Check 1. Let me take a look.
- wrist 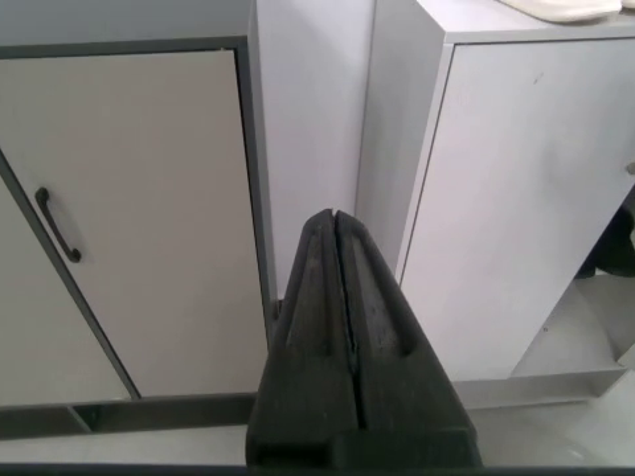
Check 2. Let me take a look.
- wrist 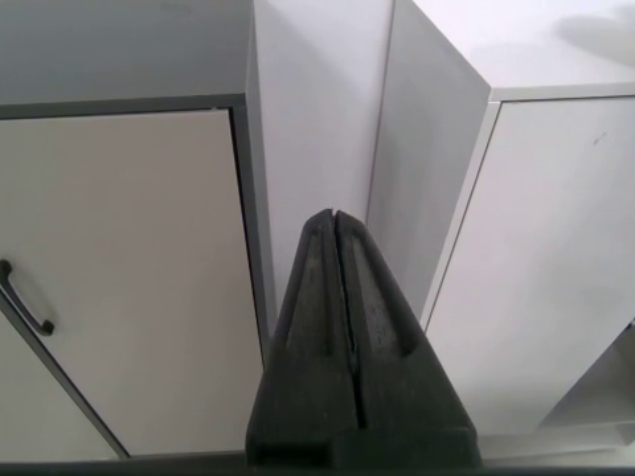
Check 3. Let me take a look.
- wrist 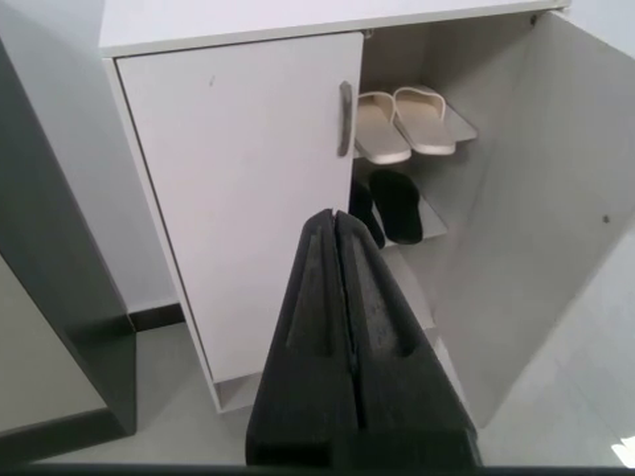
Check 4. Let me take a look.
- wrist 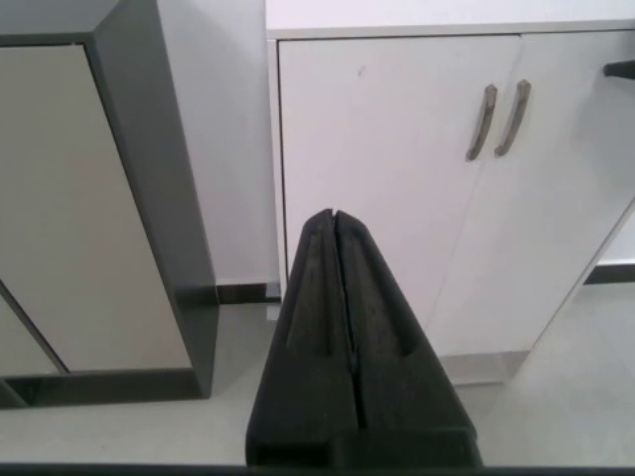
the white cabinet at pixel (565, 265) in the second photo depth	48 centimeters
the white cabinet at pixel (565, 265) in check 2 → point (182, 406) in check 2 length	55 centimeters
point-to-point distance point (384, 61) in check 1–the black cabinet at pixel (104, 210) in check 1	44 centimeters
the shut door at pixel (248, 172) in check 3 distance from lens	56 centimeters
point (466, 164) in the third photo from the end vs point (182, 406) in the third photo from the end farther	point (182, 406) in the third photo from the end
